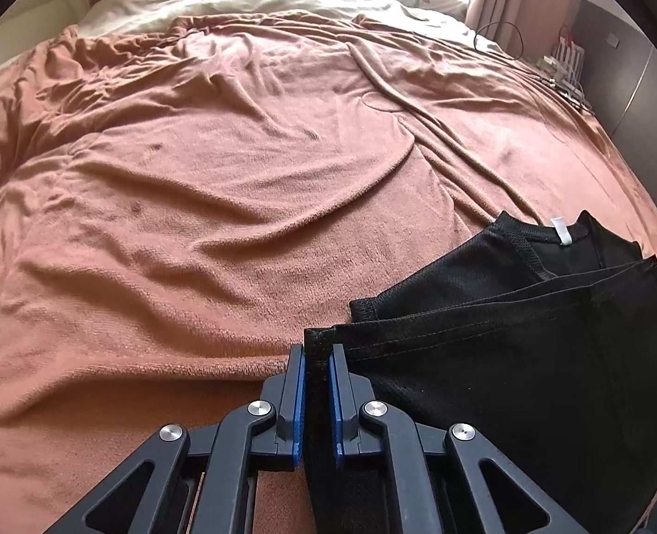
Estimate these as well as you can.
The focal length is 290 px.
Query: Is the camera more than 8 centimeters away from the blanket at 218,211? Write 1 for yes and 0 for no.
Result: 1
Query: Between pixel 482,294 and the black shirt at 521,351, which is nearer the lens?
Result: black shirt at 521,351
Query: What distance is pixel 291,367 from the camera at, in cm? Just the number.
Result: 10.1
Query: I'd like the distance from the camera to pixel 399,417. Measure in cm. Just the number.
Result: 7.4
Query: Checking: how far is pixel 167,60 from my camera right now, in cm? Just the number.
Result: 31.1
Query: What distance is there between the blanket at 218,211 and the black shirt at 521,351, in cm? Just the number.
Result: 20.1
